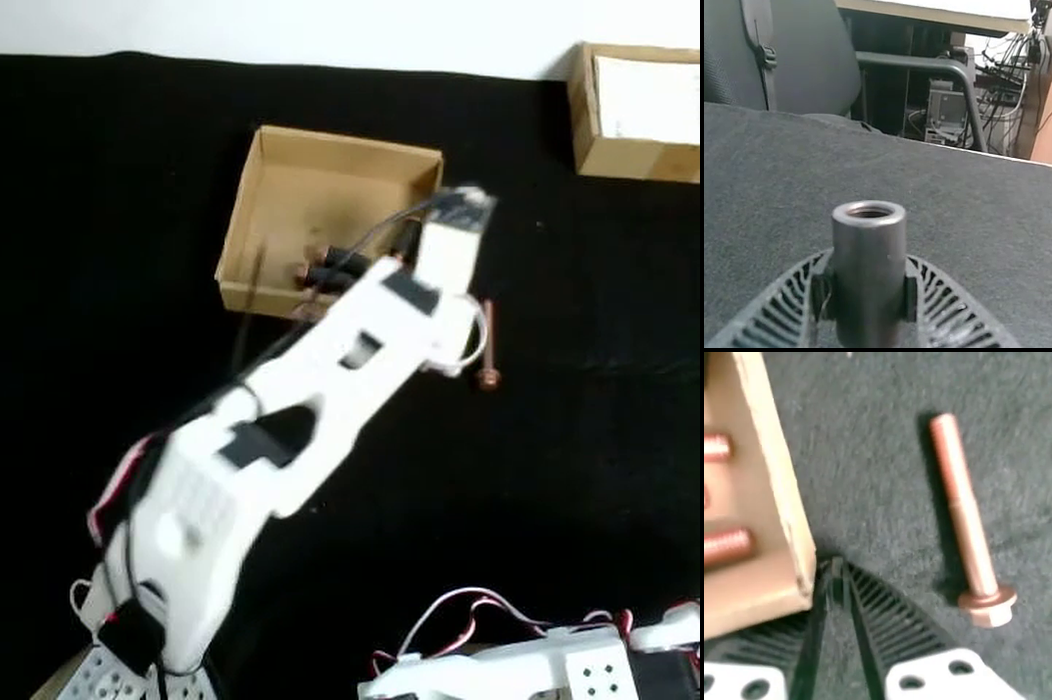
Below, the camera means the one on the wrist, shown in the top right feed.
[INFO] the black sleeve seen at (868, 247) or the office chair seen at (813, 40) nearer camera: The black sleeve.
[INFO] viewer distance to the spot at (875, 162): 0.372 meters.
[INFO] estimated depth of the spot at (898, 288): 0.117 meters.
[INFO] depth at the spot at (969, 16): 0.807 meters.
